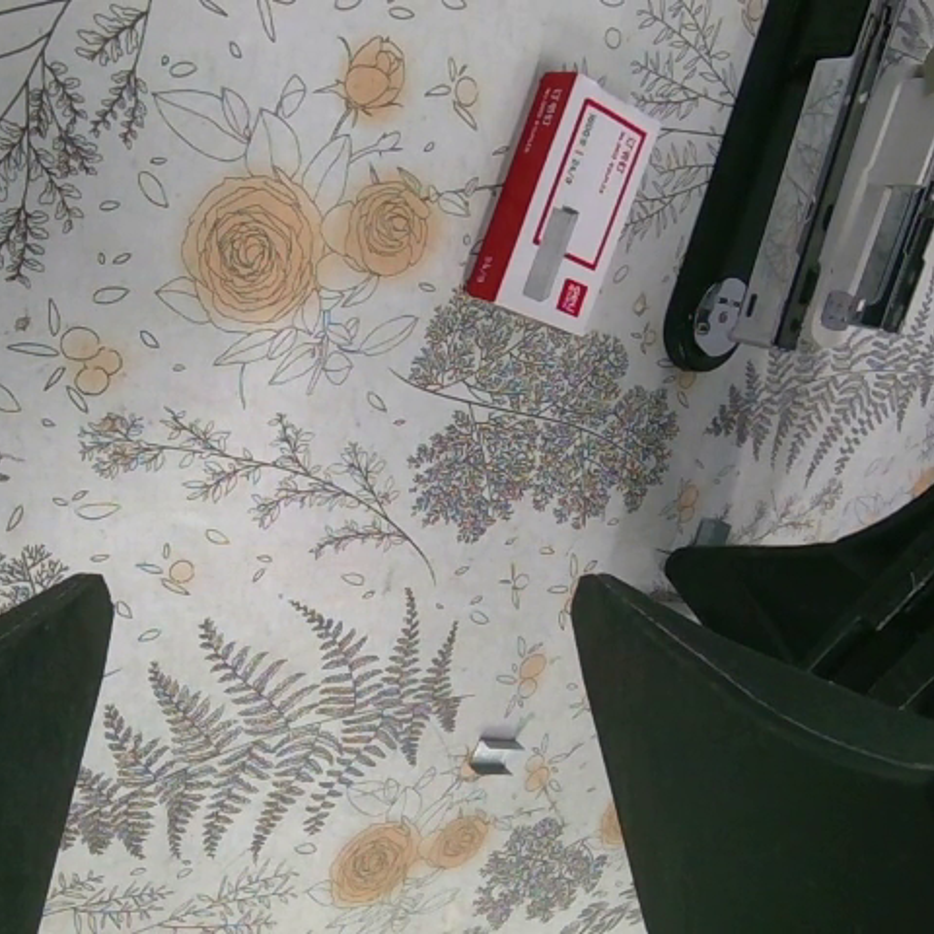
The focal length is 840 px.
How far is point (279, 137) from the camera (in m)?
0.215
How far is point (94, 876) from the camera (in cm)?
26.5
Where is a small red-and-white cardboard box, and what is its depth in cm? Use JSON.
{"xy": [586, 137], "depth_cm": 24.0}
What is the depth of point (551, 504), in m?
0.306
